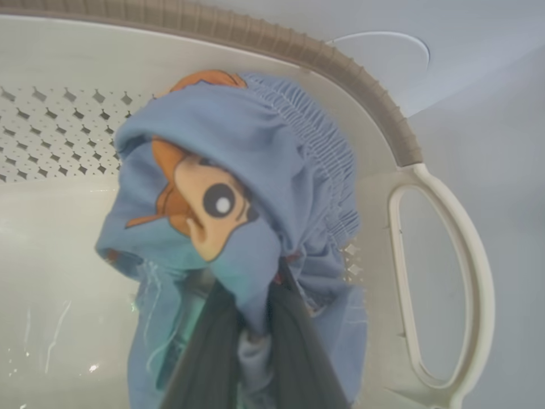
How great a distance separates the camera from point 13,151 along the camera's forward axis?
15.1 cm

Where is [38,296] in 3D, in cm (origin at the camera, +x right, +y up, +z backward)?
(-17.1, -6.7, -18.9)

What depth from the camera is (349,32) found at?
6.12 inches

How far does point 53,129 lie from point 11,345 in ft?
0.51

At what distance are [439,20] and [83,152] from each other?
0.731 feet

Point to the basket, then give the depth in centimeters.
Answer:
(13, 68), 10.6 centimeters

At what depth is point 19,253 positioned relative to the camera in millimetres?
190

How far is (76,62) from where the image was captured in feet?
0.37

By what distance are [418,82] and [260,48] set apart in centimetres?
15.6

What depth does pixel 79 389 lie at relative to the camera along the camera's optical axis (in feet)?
0.59

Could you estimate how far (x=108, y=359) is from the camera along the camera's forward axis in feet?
0.63

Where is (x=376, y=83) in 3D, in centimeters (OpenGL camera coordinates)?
(5.1, 6.0, -13.9)

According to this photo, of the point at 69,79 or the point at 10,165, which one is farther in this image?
the point at 10,165

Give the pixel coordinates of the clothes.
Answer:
(240,171)

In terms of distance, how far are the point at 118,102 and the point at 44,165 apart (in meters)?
0.08

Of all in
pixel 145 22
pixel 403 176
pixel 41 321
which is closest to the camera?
pixel 145 22

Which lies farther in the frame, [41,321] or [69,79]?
[41,321]

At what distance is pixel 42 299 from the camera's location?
0.19m

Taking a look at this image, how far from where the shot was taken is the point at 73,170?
184mm
